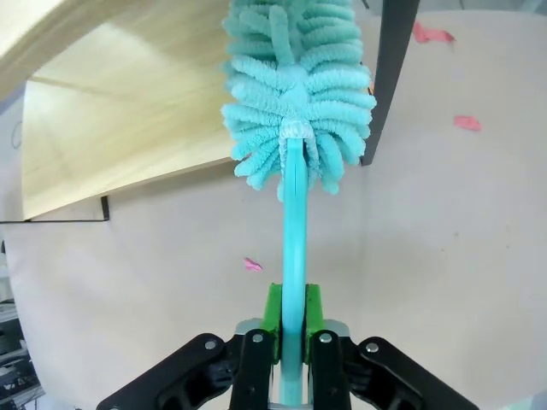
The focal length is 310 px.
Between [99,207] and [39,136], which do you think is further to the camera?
[99,207]

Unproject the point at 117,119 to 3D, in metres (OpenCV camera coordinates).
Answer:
(-0.144, -0.086, 0.251)

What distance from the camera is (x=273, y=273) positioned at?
0.386 meters

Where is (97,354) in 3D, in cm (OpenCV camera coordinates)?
(-32.9, 26.6, 46.8)

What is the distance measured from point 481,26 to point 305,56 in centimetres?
39.2

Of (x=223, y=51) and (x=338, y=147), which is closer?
(x=338, y=147)

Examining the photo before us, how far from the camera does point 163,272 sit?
1.394ft

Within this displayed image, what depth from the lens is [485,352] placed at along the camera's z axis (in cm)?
31.8

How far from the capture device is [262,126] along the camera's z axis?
12.9 cm

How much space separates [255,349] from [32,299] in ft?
2.253

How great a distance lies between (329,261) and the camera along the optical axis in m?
0.369

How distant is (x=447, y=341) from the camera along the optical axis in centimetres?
33.2

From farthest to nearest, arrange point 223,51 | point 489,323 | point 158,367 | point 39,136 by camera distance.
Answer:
point 489,323
point 39,136
point 223,51
point 158,367

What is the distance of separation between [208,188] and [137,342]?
0.284m

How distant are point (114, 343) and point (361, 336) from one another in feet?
1.341

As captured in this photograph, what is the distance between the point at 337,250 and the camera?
36.7 centimetres

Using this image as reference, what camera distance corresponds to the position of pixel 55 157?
0.274 m
